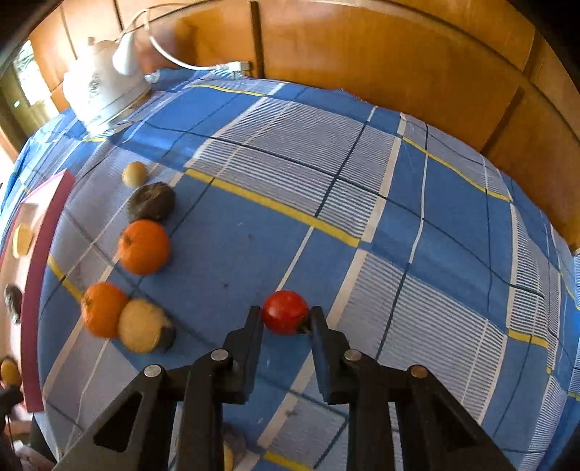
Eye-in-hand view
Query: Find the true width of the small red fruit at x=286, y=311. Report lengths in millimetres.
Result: 24 millimetres.
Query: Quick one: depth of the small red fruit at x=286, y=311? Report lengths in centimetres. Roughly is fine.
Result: 11 centimetres.
